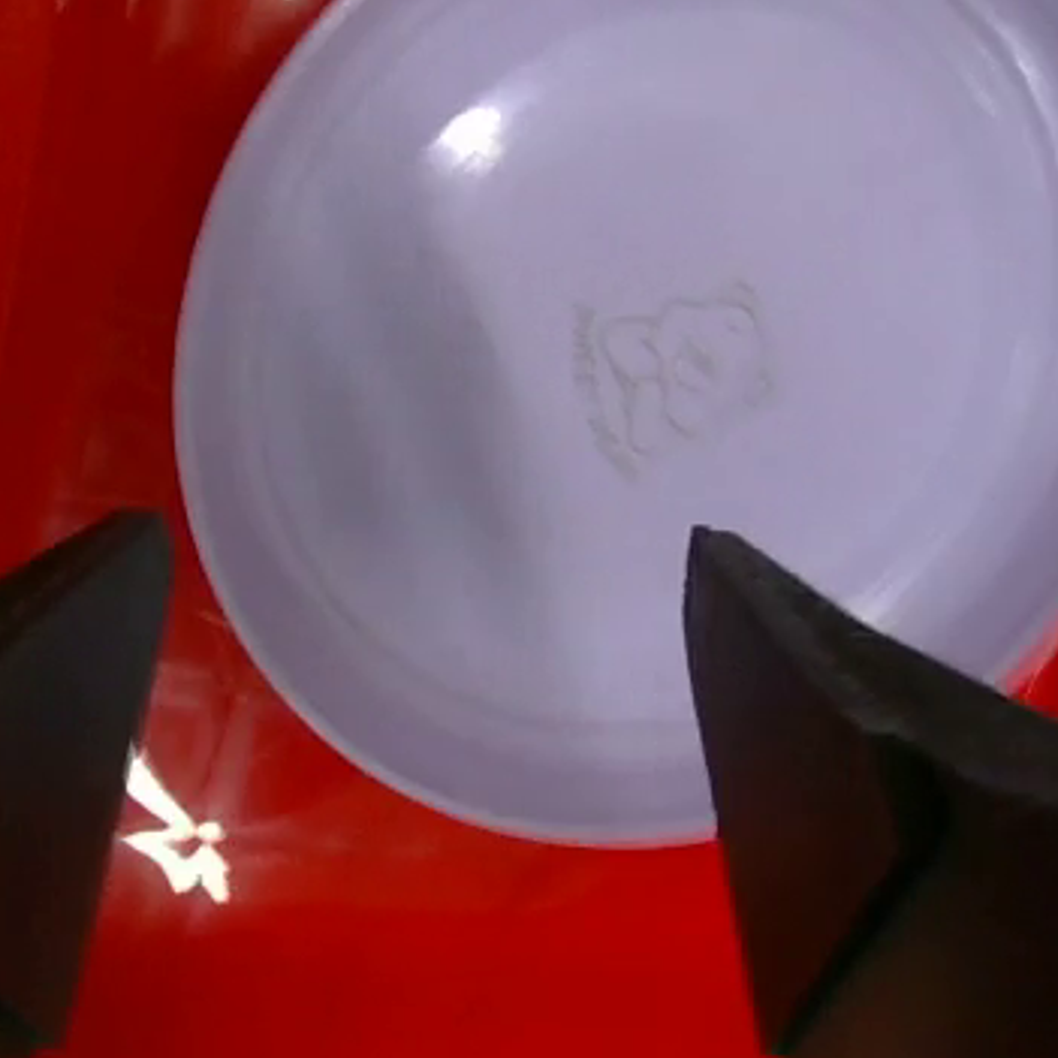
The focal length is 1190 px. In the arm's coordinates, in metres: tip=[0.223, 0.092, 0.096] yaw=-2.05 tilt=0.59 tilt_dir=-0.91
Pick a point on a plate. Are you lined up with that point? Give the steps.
Plate: at (736, 179)
Spot straight below the gripper: (336, 391)
Error right in the picture ~ 0.075 m
Error up in the picture ~ 0.033 m
Picture right, in the arm's axes = (cos(yaw), sin(yaw)) = (cos(-2.05), sin(-2.05)) = (-0.461, -0.887)
Picture up, in the arm's axes = (-sin(yaw), cos(yaw)) = (0.887, -0.461)
Move = error right * picture right + error up * picture up = 0.075 * (-0.461, -0.887) + 0.033 * (0.887, -0.461) = (-0.005, -0.082) m
New position = tip + move = (0.223, 0.092) + (-0.005, -0.082) = (0.218, 0.010) m
Distance to move = sqrt((-0.005)**2 + (-0.082)**2) = 0.082 m
Lined up (within 0.02 m)? 0.082 >= 0.02, so no
